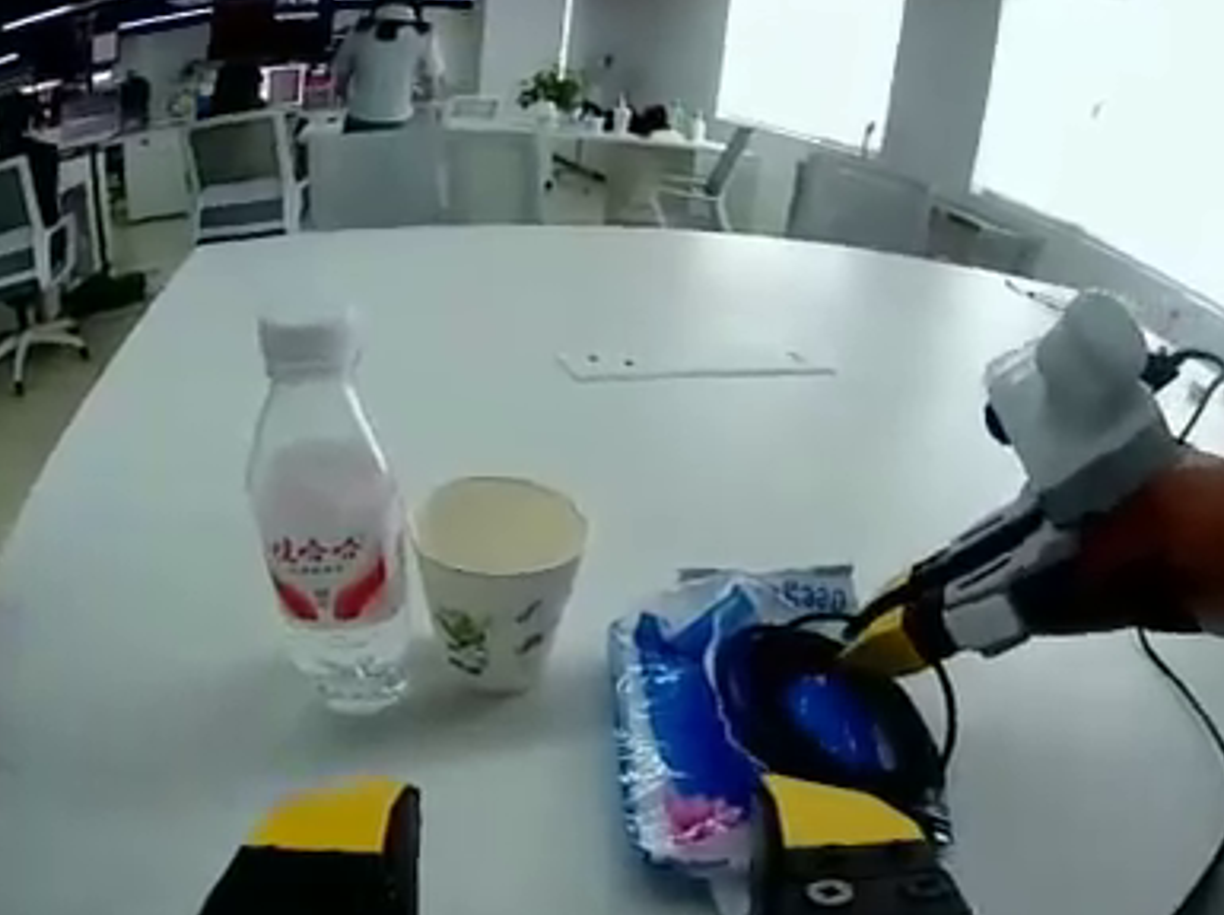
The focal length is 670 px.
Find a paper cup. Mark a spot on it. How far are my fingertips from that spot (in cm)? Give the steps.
Where the fingertips would meet: pixel (573, 754), depth ≈ 12.4 cm
Paper cup: pixel (497, 541), depth ≈ 29.4 cm
Forward = object depth − fingertip depth = 29.4 − 12.4 = 17.0 cm
Right of the fingertips ≈ -3.7 cm
Down from the fingertips ≈ -3.1 cm
Total distance = √(forward² + right² + down²) = √(17.0² + (-3.7)² + (-3.1)²) = 17.7 cm
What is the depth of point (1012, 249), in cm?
206.8
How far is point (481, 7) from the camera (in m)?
4.51
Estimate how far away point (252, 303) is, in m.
0.69
